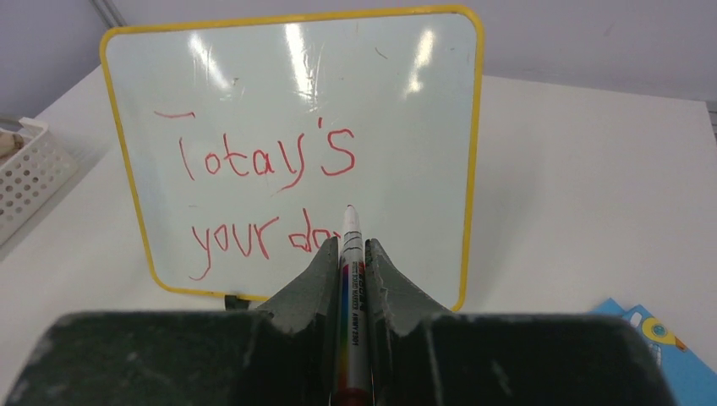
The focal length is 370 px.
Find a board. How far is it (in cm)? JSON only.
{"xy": [292, 116], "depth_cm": 33.1}
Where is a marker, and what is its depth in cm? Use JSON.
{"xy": [349, 378], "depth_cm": 8.3}
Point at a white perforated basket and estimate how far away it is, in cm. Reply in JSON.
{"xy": [41, 167], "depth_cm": 53.3}
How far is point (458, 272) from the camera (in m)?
0.35
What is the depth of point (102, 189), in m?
0.56
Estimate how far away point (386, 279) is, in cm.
9.8
